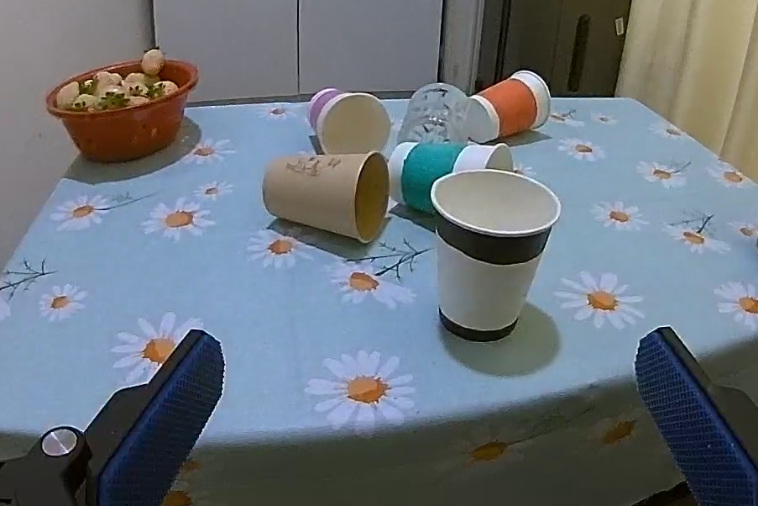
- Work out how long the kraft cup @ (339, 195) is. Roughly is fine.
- around 0.10 m
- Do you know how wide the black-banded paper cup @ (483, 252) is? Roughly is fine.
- around 0.06 m
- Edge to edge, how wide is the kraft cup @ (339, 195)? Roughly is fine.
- around 0.06 m
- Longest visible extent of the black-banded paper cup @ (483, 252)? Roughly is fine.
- around 0.11 m
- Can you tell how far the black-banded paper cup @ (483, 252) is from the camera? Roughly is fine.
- around 0.28 m
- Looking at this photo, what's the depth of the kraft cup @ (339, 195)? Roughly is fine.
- around 0.37 m
